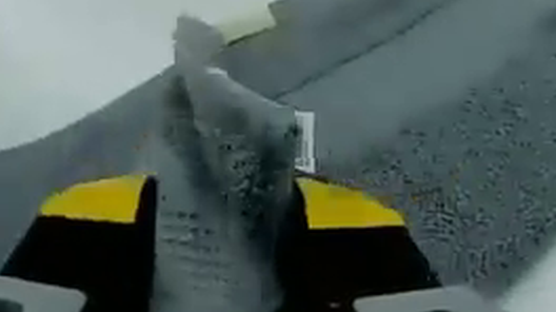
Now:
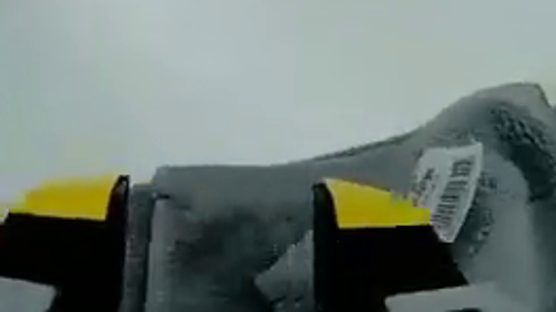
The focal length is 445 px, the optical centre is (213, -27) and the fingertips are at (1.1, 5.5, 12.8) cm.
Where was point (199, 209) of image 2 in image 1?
out of view
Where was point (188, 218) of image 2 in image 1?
out of view
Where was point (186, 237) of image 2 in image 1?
out of view
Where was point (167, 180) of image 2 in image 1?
out of view
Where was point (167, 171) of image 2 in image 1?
out of view
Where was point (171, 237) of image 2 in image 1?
out of view
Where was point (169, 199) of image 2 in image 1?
out of view
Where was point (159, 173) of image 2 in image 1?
out of view
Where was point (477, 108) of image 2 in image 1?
[164, 69]
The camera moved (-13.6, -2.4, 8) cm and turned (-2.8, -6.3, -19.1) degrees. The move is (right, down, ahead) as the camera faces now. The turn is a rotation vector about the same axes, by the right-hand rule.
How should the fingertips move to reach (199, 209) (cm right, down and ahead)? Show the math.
Same point in image 1: out of view, so can't triangulate
Depth: about 14.3 cm
Right of the camera: about -0.5 cm
Down from the camera: about 8.4 cm
From the fingertips = (right, down, depth) - fingertips = (-0.5, 8.4, 14.3) - (1.1, 5.5, 12.8) = (-1.6, 2.9, 1.5) cm
Between the fingers? no
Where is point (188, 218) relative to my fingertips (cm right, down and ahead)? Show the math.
Same point in image 1: out of view, so can't triangulate
Depth: about 14.0 cm
Right of the camera: about -0.9 cm
Down from the camera: about 8.6 cm
From the fingertips = (right, down, depth) - fingertips = (-0.9, 8.6, 14.0) - (1.1, 5.5, 12.8) = (-2.0, 3.1, 1.2) cm
Between the fingers? no
